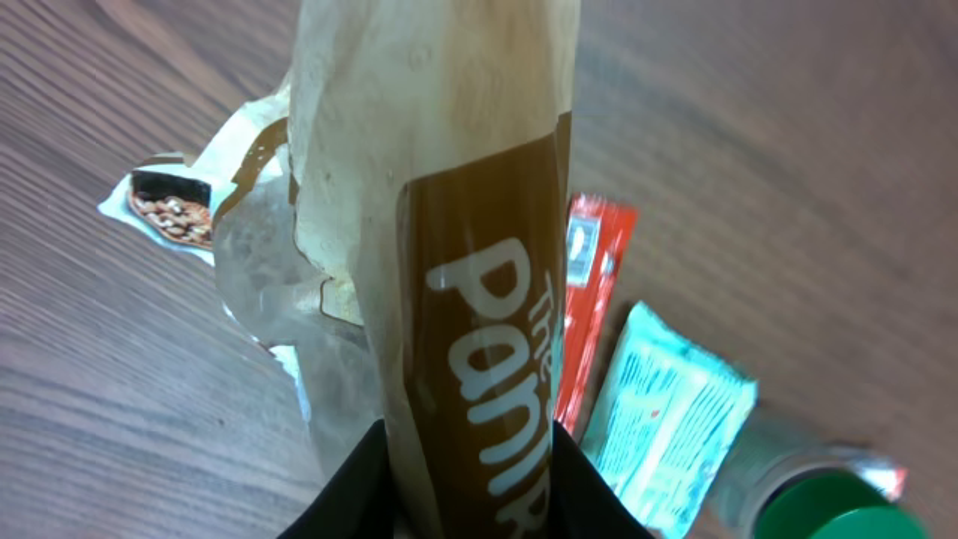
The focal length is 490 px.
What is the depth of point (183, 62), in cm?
20.8
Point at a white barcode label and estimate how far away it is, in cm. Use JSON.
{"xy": [584, 225], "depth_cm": 24.1}
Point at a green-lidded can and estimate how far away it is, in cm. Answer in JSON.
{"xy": [827, 506], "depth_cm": 20.3}
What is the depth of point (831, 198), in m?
0.25
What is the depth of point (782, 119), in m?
0.24
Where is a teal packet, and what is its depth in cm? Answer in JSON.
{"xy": [677, 399], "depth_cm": 23.9}
